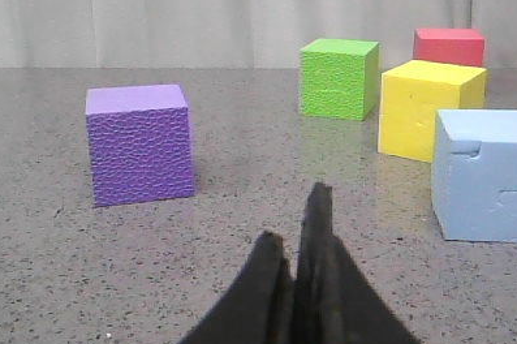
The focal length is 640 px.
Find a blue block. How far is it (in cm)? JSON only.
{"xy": [500, 164], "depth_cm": 34.0}
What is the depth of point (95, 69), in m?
0.748
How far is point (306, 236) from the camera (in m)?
0.124
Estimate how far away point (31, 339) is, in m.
0.273
